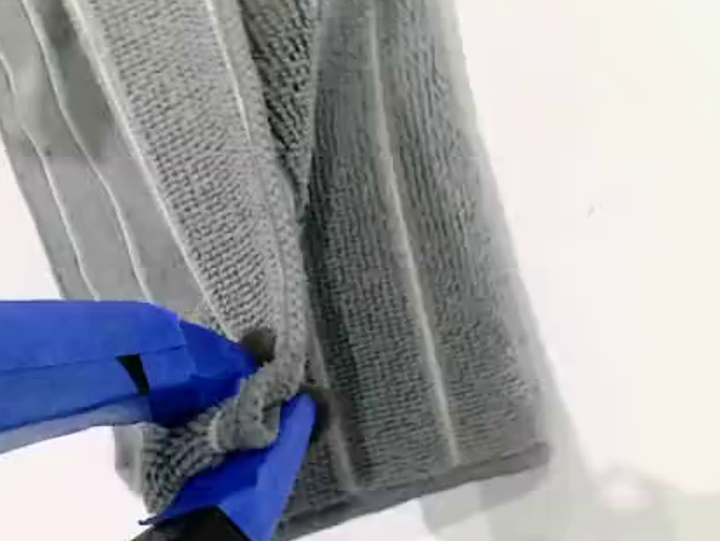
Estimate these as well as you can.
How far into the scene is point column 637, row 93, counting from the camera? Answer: ~169 millimetres
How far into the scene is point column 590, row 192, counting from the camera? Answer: ~175 millimetres
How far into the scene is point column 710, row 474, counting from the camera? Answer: ~177 millimetres
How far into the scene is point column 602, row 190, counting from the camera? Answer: ~174 millimetres
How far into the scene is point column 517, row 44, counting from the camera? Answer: ~175 millimetres
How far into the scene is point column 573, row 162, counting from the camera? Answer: ~175 millimetres
